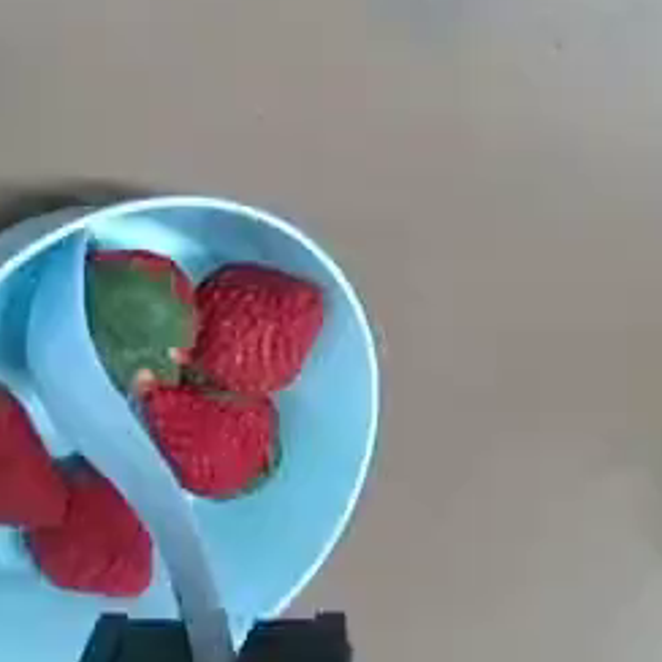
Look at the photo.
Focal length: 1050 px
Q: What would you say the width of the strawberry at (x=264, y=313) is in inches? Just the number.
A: 1.1
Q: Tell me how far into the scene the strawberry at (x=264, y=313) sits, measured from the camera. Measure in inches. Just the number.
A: 9.7
